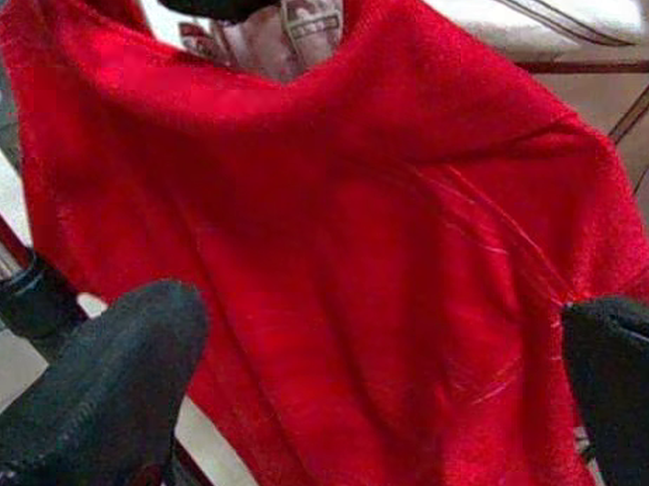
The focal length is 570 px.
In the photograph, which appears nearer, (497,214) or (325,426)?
(497,214)

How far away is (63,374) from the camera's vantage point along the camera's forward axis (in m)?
0.07

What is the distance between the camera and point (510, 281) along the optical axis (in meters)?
0.25

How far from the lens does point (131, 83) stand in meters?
0.24

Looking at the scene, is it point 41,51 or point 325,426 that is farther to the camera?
point 325,426

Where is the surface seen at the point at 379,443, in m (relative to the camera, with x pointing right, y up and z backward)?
(0.038, -0.137, -0.384)

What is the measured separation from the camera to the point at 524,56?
31.3 cm

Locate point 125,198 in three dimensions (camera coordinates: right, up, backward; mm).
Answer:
(-108, 24, -314)

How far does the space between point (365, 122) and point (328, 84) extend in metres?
0.02

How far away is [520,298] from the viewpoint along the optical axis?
0.26m

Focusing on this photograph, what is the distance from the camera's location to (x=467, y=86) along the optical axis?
20.3 centimetres

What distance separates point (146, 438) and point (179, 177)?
0.23 metres

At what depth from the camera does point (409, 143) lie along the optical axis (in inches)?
8.98

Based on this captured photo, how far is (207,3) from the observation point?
0.22 metres

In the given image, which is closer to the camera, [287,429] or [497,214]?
[497,214]

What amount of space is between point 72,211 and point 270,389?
0.16 m

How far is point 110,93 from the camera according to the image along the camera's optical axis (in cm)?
24.7

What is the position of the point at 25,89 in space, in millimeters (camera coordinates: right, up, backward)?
(-146, 75, -284)

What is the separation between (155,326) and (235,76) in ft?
0.59

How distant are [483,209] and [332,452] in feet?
0.76

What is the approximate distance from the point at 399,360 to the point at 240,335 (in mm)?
98
